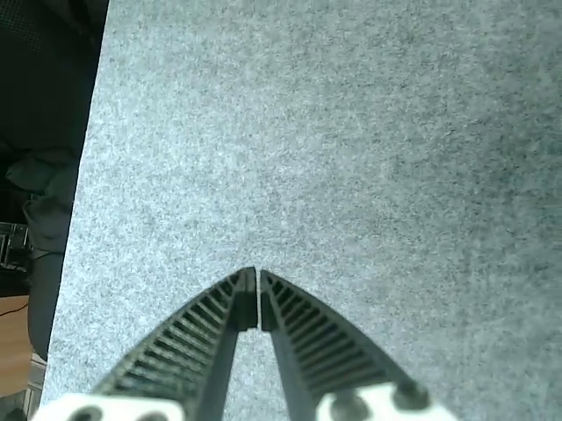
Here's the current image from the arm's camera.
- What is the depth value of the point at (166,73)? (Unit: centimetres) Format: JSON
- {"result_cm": 38.8}
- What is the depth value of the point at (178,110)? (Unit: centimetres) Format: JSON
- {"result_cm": 37.9}
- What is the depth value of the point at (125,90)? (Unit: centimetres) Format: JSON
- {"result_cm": 40.4}
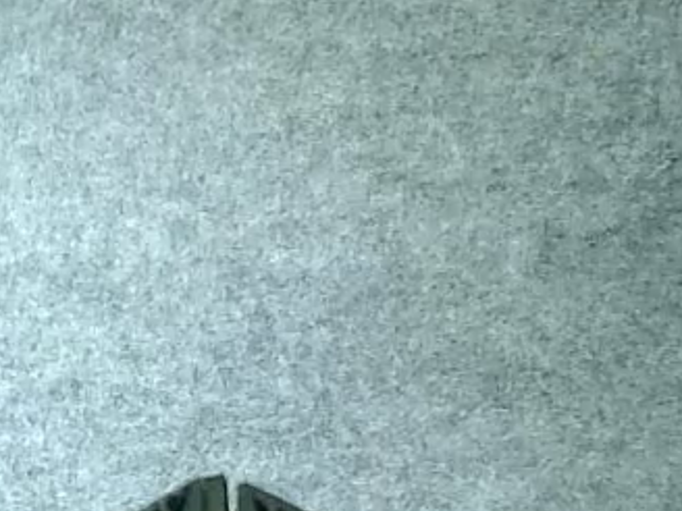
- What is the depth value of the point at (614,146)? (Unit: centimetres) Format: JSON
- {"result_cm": 30.7}
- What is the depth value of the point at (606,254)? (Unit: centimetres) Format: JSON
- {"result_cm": 30.1}
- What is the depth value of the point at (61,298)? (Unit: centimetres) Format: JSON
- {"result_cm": 36.2}
